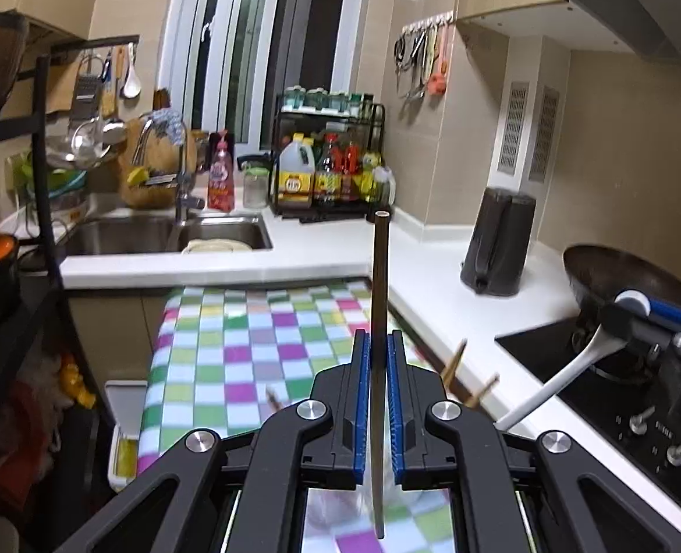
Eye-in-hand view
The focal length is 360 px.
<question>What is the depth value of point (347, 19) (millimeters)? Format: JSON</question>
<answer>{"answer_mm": 1188}</answer>
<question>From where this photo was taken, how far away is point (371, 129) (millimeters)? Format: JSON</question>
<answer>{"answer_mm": 1278}</answer>
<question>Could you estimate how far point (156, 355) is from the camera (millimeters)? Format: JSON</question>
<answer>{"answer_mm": 588}</answer>
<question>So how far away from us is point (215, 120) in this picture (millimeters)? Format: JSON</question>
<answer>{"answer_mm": 1264}</answer>
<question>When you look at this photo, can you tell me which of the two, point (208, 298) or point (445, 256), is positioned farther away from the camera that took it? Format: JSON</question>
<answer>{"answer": "point (445, 256)"}</answer>
